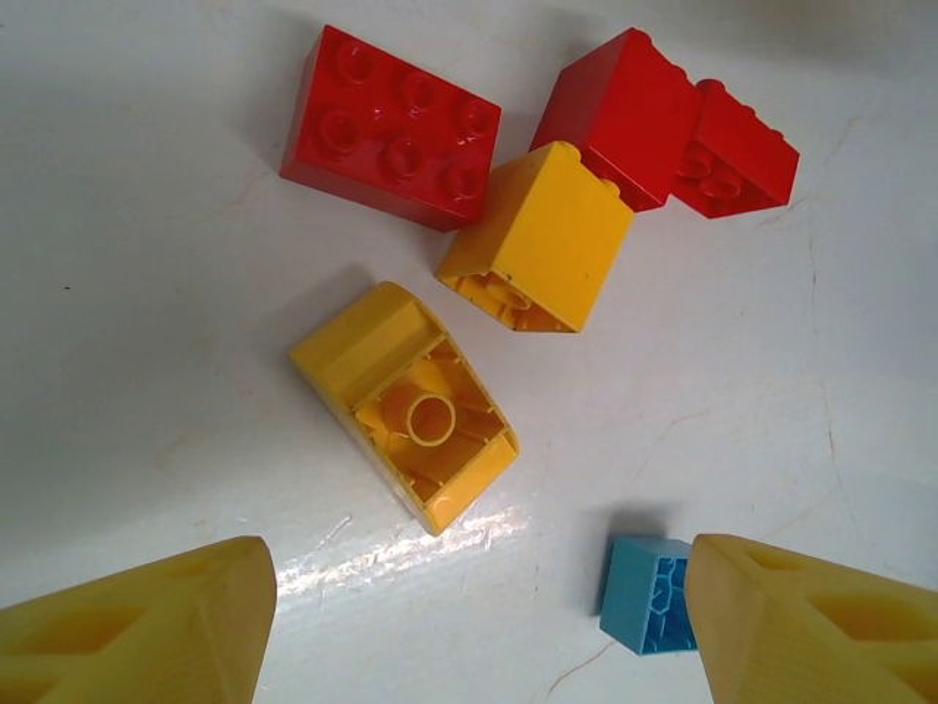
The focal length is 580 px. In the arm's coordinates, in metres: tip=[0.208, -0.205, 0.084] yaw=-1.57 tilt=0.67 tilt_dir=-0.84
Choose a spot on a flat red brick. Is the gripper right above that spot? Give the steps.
Flat red brick: pixel (389, 125)
Spot straight below the gripper: (345, 479)
Error right in the image ≈ 0.005 m
Error up in the image ≈ 0.087 m
Image right, in the arm's axes = (cos(yaw), sin(yaw)) = (cos(-1.57), sin(-1.57)) = (0.001, -1.000)
Image up, in the arm's axes = (-sin(yaw), cos(yaw)) = (1.000, 0.001)
Move = error right × image right + error up × image up = 0.005 × (0.001, -1.000) + 0.087 × (1.000, 0.001) = (0.087, -0.005) m
Goal = tip + move = (0.208, -0.205) + (0.087, -0.005) = (0.295, -0.210) m
Distance to move = √(0.087² + (-0.005)²) = 0.087 m
Lined up (within 0.02 m)? 0.087 ≥ 0.02, so no
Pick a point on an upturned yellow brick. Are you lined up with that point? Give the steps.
Upturned yellow brick: pixel (406, 404)
Spot straight below the gripper: (345, 479)
Error right in the image ≈ 0.009 m
Error up in the image ≈ 0.021 m
Image right, in the arm's axes = (cos(yaw), sin(yaw)) = (cos(-1.57), sin(-1.57)) = (0.001, -1.000)
Image up, in the arm's axes = (-sin(yaw), cos(yaw)) = (1.000, 0.001)
Move = error right × image right + error up × image up = 0.009 × (0.001, -1.000) + 0.021 × (1.000, 0.001) = (0.021, -0.009) m
Goal = tip + move = (0.208, -0.205) + (0.021, -0.009) = (0.229, -0.214) m
Distance to move = √(0.021² + (-0.009)²) = 0.023 m
Lined up (within 0.02 m)? 0.023 ≥ 0.02, so no
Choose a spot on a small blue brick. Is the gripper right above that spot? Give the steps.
Small blue brick: pixel (648, 591)
Spot straight below the gripper: (345, 479)
Error right in the image ≈ 0.090 m
Error up in the image ≈ -0.043 m
Image right, in the arm's axes = (cos(yaw), sin(yaw)) = (cos(-1.57), sin(-1.57)) = (0.001, -1.000)
Image up, in the arm's axes = (-sin(yaw), cos(yaw)) = (1.000, 0.001)
Move = error right × image right + error up × image up = 0.090 × (0.001, -1.000) + (-0.043) × (1.000, 0.001) = (-0.043, -0.090) m
Goal = tip + move = (0.208, -0.205) + (-0.043, -0.090) = (0.165, -0.295) m
Distance to move = √((-0.043)² + (-0.090)²) = 0.100 m
Lined up (within 0.02 m)? 0.100 ≥ 0.02, so no
